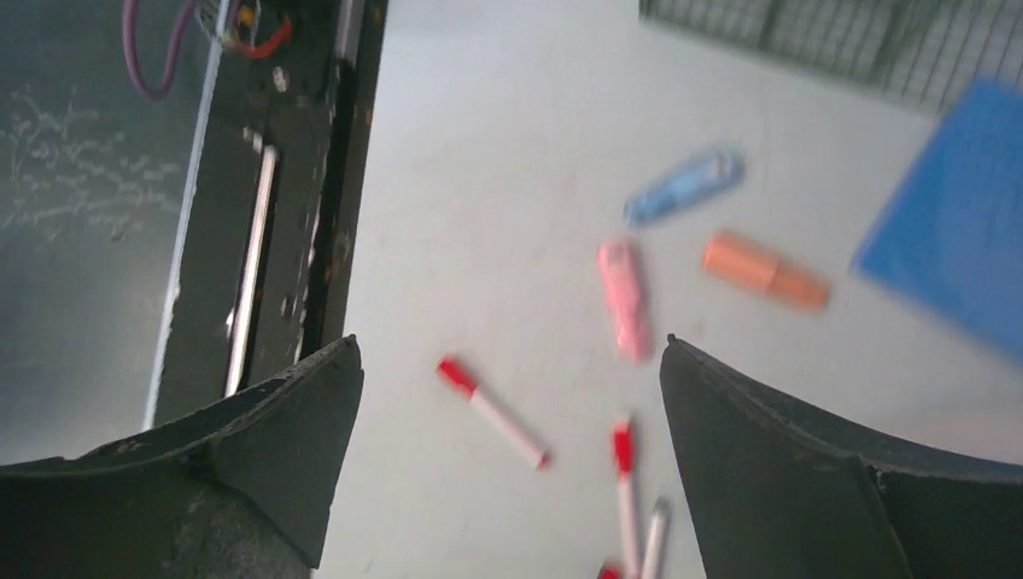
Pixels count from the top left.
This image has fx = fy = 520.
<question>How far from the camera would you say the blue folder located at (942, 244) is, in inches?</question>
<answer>13.6 inches.</answer>
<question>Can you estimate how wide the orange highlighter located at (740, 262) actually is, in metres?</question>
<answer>0.029 metres.</answer>
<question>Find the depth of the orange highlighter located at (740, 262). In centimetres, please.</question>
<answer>35.7 centimetres.</answer>
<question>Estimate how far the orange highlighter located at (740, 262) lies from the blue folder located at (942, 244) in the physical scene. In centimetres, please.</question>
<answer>13.4 centimetres.</answer>
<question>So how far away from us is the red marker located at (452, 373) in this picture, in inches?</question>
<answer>15.0 inches.</answer>
